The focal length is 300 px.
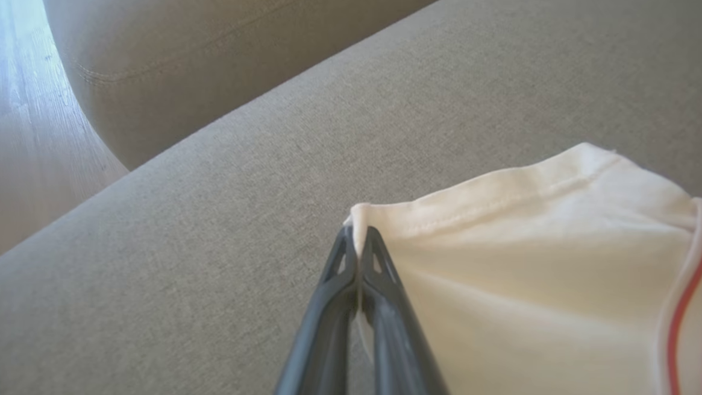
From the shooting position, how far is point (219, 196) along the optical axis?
145 millimetres

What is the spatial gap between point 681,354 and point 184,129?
0.348 m

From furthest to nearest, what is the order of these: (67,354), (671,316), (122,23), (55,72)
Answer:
(55,72) → (122,23) → (67,354) → (671,316)

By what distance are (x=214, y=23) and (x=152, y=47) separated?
0.184 feet

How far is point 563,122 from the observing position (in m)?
0.137

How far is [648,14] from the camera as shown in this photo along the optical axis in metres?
0.166

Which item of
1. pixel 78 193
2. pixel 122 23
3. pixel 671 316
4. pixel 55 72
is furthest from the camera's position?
pixel 55 72

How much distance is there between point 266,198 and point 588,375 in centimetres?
14.1

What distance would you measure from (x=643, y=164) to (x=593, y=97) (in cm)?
4.1

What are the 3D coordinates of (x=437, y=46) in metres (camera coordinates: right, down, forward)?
(0.051, -0.089, 0.175)

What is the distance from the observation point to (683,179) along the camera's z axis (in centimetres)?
11.7

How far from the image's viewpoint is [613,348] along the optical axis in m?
0.093

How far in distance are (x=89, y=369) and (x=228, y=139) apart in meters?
0.122

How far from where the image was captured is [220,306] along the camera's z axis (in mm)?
118

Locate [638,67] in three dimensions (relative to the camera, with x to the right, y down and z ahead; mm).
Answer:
(152, -69, 147)

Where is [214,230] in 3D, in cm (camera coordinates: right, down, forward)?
(-6.3, 1.5, 13.5)

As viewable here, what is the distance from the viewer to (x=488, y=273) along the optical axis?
4.30 inches

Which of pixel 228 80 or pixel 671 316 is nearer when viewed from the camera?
pixel 671 316

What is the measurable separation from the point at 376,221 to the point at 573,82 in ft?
0.417

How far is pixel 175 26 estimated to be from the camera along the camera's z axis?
0.828 feet

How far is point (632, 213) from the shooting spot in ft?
0.356

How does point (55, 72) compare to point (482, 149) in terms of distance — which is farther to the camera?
point (55, 72)

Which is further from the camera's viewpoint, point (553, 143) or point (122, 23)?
point (122, 23)
